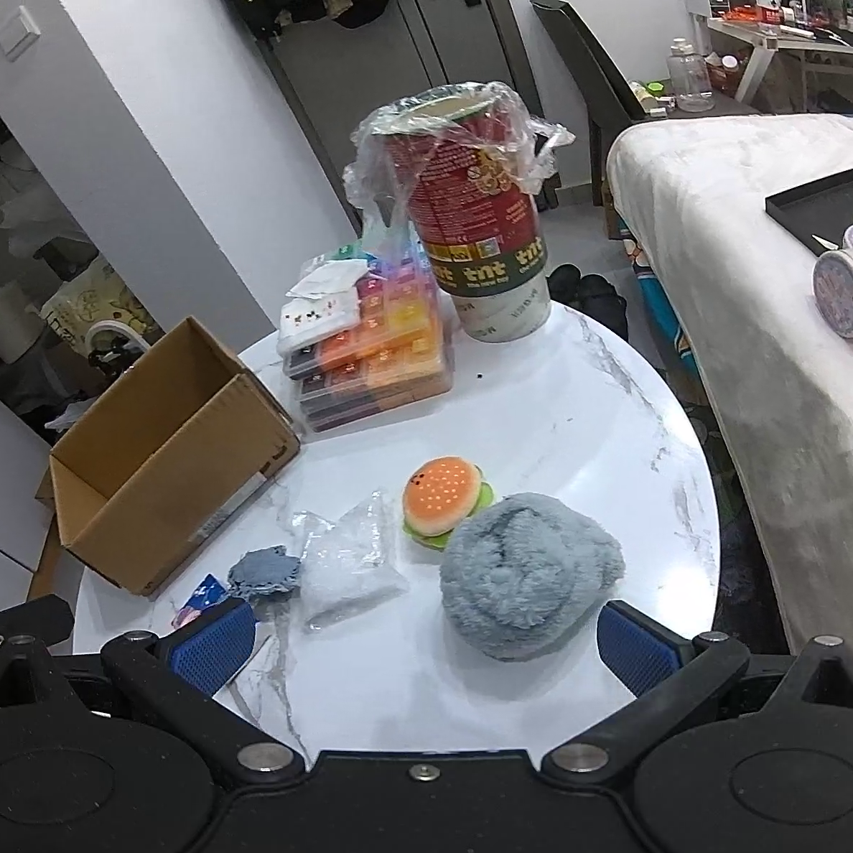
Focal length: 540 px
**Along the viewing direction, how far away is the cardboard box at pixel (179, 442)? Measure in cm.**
That's 36.7 centimeters.

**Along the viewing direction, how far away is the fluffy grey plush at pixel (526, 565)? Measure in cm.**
That's 25.8 centimeters.

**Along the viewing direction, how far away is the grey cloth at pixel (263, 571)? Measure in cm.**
That's 36.3 centimeters.

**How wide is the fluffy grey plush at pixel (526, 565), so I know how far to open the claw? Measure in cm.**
I'd estimate 9.0 centimeters.

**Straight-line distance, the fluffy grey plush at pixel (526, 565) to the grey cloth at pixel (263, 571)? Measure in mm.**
~196 millimeters

